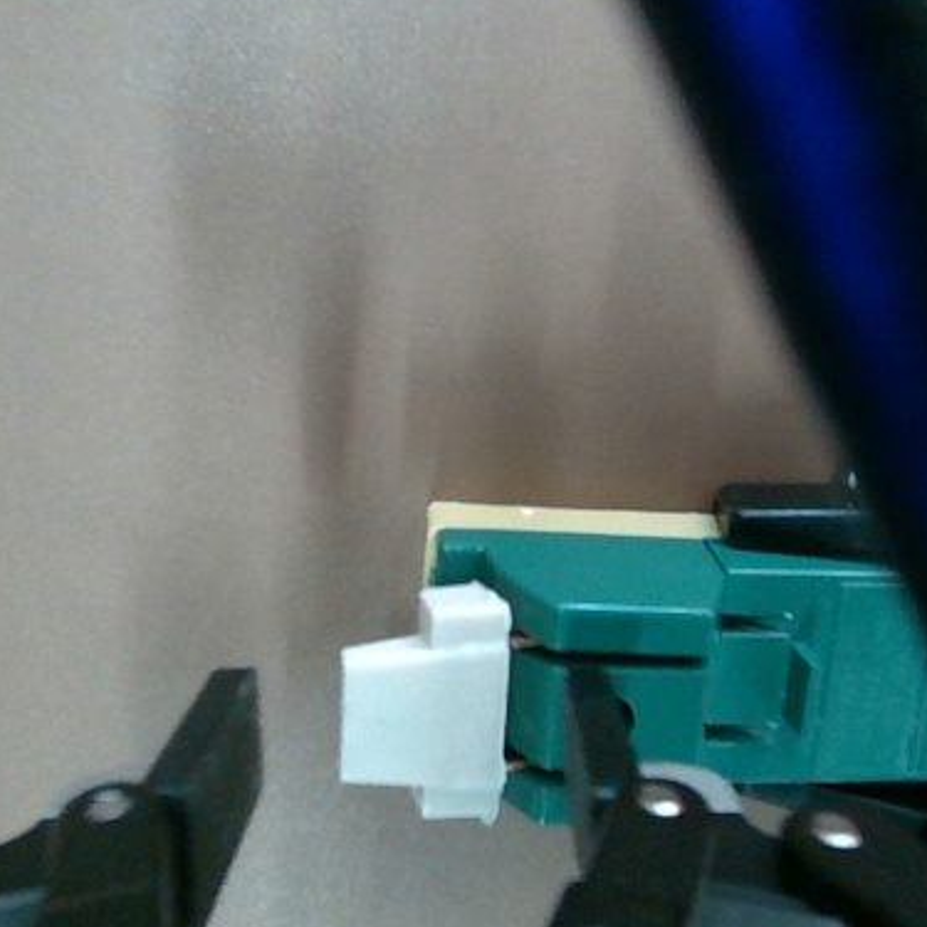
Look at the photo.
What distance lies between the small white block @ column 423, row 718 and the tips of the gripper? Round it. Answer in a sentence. The distance from the fingertips to the small white block @ column 423, row 718 is 1 cm.
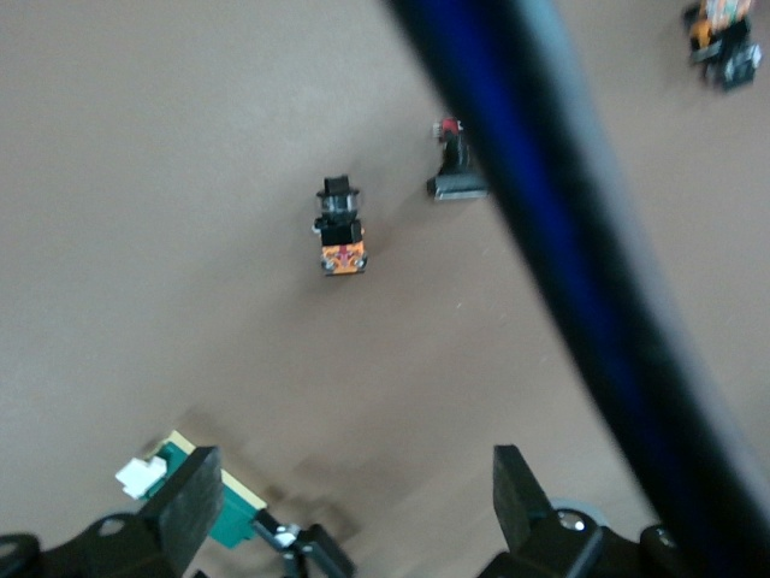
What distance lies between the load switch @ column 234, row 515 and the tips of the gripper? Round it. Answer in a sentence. The distance from the fingertips to the load switch @ column 234, row 515 is 33 cm.
